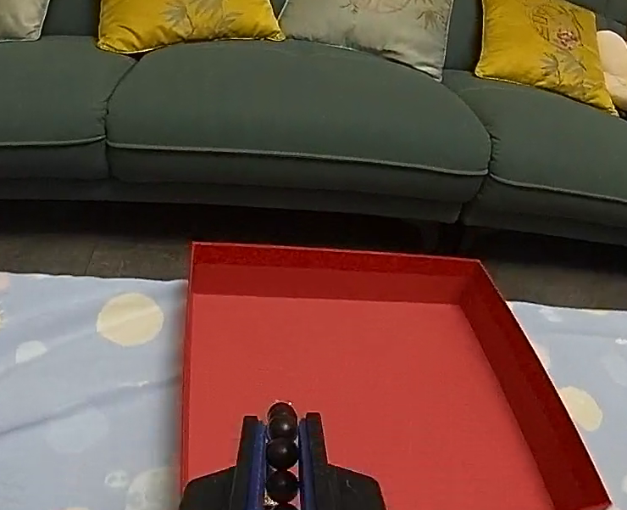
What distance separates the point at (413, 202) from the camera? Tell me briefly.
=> Roughly 102.6 cm.
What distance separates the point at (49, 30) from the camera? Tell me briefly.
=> Roughly 109.6 cm.
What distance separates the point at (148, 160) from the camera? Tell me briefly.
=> Roughly 85.5 cm.
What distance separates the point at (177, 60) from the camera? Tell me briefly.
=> Roughly 97.1 cm.
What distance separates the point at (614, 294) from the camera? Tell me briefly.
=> Roughly 126.6 cm.
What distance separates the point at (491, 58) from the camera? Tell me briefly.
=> Roughly 122.9 cm.
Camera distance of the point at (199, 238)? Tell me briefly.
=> Close to 115.2 cm.
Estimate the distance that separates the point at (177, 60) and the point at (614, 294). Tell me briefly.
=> Looks like 122.5 cm.
